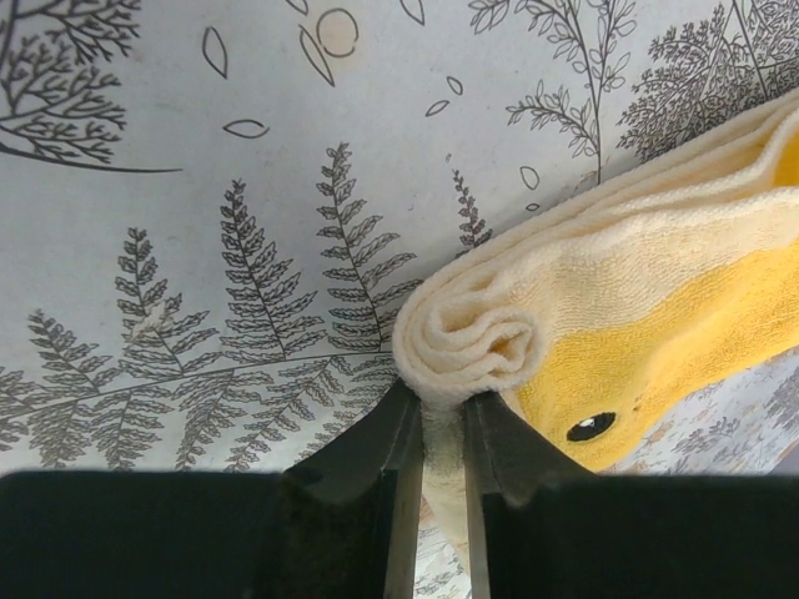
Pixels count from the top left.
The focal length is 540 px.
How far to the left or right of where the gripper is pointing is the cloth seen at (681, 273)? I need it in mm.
Right: 68 mm.

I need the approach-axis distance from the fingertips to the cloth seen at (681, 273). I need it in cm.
2.5 cm.

